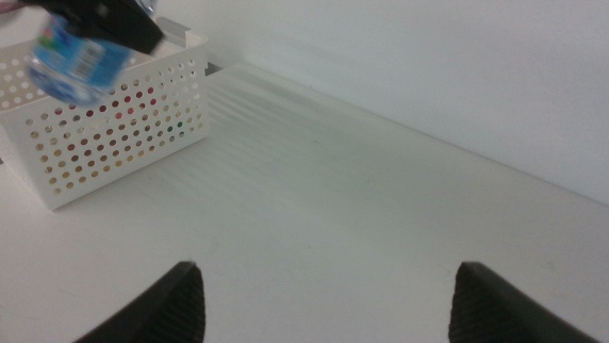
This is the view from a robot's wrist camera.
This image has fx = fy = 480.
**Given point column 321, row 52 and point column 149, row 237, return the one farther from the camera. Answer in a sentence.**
From the camera's viewpoint, the farther of point column 321, row 52 and point column 149, row 237 is point column 321, row 52.

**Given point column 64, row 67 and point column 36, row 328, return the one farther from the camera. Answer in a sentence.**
From the camera's viewpoint, the farther of point column 64, row 67 and point column 36, row 328 is point column 36, row 328.

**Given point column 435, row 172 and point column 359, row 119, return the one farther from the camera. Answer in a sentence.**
From the camera's viewpoint, the farther of point column 435, row 172 and point column 359, row 119 is point column 359, row 119.

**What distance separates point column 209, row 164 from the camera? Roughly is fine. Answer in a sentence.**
In camera coordinates, point column 209, row 164 has a depth of 645 mm.

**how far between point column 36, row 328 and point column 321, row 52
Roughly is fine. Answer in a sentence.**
The Euclidean distance from point column 36, row 328 to point column 321, row 52 measures 529 mm.

